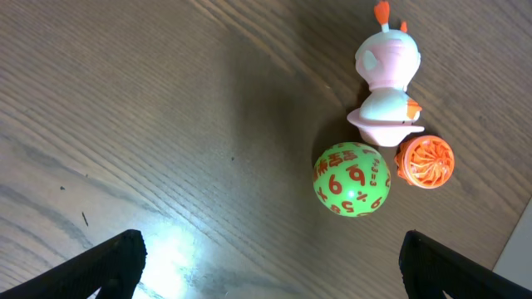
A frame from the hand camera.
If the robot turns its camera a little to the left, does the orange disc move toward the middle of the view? No
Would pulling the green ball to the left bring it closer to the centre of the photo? Yes
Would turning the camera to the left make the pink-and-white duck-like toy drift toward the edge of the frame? Yes
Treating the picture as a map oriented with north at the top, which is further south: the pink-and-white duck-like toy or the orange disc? The orange disc
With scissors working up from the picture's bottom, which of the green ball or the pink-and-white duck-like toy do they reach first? The green ball
